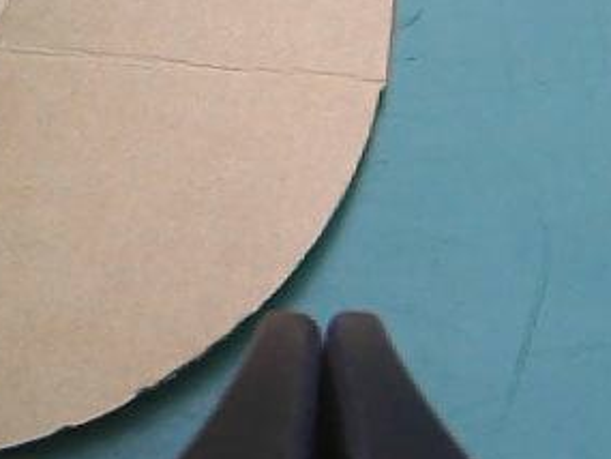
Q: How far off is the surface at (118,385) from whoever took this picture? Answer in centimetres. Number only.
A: 22.7
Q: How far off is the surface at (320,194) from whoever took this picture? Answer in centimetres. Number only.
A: 23.9
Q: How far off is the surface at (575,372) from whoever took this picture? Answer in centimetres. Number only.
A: 22.5
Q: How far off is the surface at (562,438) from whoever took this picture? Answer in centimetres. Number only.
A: 22.1
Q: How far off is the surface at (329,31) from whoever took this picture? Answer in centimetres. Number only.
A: 25.1
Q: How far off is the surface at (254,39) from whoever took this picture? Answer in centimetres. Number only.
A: 25.1
